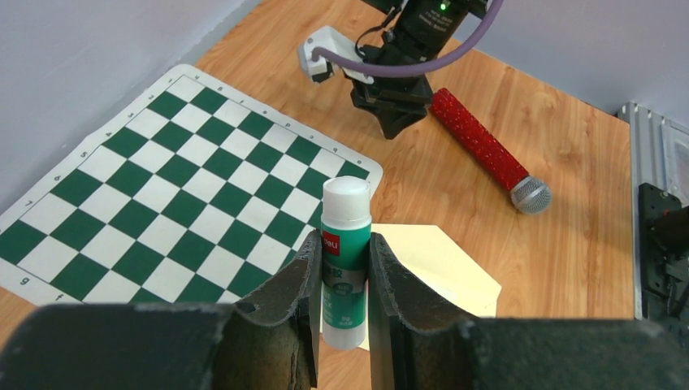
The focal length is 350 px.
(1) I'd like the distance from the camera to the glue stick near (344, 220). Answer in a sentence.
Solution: Seen from the camera, the glue stick near (344, 220) lies at a depth of 0.127 m.
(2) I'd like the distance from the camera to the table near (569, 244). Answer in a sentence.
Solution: Seen from the camera, the table near (569, 244) lies at a depth of 0.501 m.
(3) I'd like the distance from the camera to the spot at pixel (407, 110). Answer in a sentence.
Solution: Seen from the camera, the spot at pixel (407, 110) lies at a depth of 0.422 m.
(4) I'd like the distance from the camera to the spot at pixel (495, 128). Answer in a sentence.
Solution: Seen from the camera, the spot at pixel (495, 128) lies at a depth of 0.581 m.
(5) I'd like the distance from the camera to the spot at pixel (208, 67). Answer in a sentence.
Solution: Seen from the camera, the spot at pixel (208, 67) lies at a depth of 0.508 m.
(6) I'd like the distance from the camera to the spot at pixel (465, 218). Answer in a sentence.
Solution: Seen from the camera, the spot at pixel (465, 218) lies at a depth of 0.484 m.
